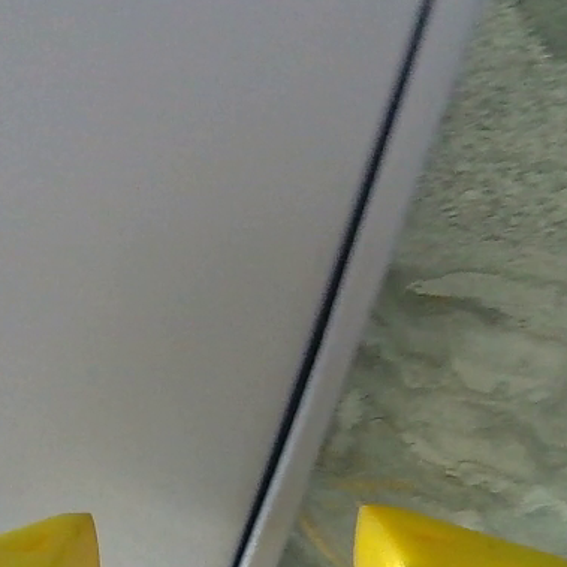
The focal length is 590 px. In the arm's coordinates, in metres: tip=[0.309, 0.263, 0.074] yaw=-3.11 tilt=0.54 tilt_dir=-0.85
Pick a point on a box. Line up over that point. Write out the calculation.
Box: pixel (39, 256)
Spot straight below the gripper: (301, 454)
Offset right in the image ≈ -0.064 m
Offset up in the image ≈ 0.050 m
Image right, in the arm's axes = (cos(yaw), sin(yaw)) = (cos(-3.11), sin(-3.11)) = (-1.000, -0.032)
Image up, in the arm's axes = (-sin(yaw), cos(yaw)) = (0.032, -1.000)
Move = offset right × image right + offset up × image up = -0.064 × (-1.000, -0.032) + 0.050 × (0.032, -1.000) = (0.066, -0.048) m
Target = tip + move = (0.309, 0.263) + (0.066, -0.048) = (0.375, 0.215) m
Distance to move = √(0.066² + (-0.048)²) = 0.082 m
Lined up before the move (within 0.02 m)? 0.082 ≥ 0.02, so no
